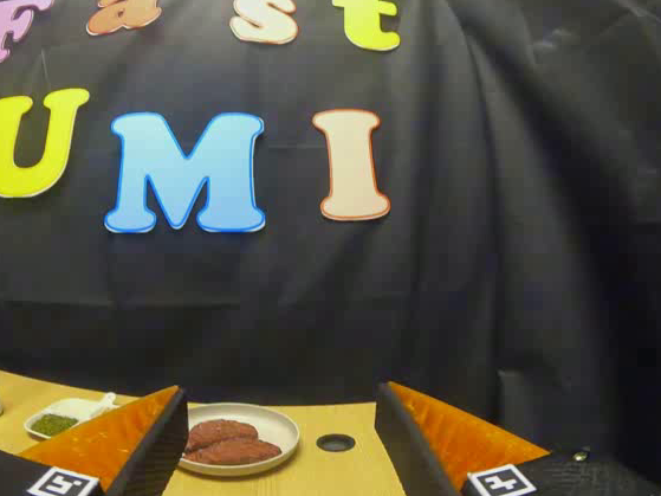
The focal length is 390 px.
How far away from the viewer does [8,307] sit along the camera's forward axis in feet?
2.029

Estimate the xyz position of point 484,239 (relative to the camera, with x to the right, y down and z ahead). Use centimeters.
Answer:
(34.2, -1.9, 81.4)

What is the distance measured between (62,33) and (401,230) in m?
1.023

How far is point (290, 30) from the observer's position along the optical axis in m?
0.819

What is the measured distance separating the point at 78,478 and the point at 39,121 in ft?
3.044

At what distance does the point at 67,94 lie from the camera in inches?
26.40

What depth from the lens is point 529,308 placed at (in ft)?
2.328

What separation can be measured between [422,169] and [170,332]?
2.203 feet

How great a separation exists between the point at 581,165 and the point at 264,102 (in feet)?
2.216

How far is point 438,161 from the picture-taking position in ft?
2.782

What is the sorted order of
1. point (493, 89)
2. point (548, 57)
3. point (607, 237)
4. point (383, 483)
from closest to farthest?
point (383, 483), point (607, 237), point (548, 57), point (493, 89)

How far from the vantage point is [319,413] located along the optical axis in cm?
57.1

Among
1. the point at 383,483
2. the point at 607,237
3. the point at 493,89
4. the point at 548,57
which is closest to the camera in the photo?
the point at 383,483

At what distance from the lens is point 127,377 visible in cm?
68.6

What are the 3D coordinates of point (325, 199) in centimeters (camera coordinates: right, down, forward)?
(-0.9, -11.7, 81.0)

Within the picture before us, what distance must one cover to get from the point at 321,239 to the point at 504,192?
1.389ft

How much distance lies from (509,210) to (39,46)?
1.228 metres

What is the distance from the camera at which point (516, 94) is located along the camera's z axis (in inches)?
29.47

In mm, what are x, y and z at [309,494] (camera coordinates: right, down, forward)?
(-14, 309, 342)

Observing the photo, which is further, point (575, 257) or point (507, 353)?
point (507, 353)

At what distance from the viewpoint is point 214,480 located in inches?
14.07

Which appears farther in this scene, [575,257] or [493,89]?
[493,89]

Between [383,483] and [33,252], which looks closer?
[383,483]
